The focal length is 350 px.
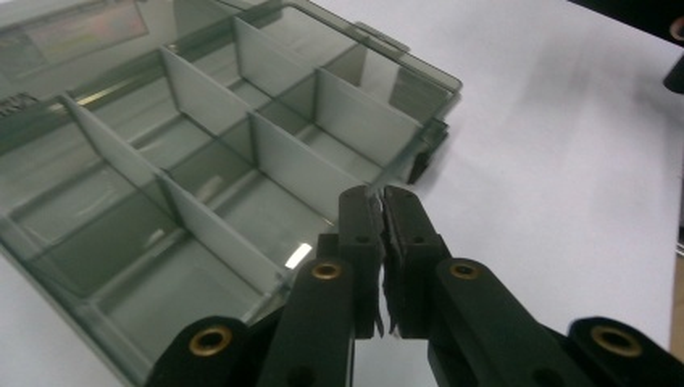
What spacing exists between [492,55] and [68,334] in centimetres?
32.8

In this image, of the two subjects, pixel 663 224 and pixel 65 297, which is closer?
pixel 65 297

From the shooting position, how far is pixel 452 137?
228 mm

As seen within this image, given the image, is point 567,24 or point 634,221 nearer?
point 634,221

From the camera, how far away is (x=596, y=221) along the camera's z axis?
203 millimetres

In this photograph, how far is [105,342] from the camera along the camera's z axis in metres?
0.101

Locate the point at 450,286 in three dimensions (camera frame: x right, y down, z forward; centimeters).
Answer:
(2.0, 1.7, 6.5)

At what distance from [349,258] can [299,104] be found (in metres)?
0.130

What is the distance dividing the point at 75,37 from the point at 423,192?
24.7 cm

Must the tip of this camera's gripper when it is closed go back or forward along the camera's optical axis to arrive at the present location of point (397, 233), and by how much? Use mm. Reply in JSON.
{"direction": "back", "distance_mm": 34}

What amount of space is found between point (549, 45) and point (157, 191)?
34.2cm

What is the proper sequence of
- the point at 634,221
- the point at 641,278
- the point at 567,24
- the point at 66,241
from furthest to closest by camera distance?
the point at 567,24 > the point at 634,221 > the point at 641,278 > the point at 66,241

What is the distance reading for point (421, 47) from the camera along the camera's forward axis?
284mm

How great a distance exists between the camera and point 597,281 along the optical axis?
180mm

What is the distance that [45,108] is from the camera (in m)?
0.145

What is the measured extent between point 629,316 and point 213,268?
0.201 m

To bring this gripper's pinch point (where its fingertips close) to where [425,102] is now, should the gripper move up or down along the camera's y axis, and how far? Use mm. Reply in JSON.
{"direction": "up", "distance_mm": 63}

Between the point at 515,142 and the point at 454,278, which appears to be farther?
the point at 515,142

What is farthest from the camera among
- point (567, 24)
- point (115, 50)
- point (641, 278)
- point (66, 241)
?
point (567, 24)

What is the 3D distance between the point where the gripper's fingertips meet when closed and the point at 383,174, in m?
0.035

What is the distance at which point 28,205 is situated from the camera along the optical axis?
158mm

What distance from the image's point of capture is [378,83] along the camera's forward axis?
227 millimetres

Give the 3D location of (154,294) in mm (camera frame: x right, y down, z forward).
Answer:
(-78, 42, 144)

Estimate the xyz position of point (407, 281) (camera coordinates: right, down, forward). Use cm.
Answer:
(1.4, 1.9, 7.4)

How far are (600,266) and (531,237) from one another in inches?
1.51

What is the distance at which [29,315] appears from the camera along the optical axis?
0.443ft

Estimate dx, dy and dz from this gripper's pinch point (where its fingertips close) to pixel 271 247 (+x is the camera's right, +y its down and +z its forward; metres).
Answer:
(-0.043, 0.018, 0.052)
